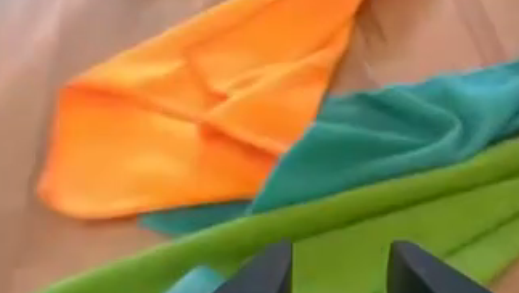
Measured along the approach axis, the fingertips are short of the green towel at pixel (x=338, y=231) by 0.222 metres.
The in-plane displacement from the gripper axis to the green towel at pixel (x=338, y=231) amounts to 0.018 metres right and 0.098 metres down.
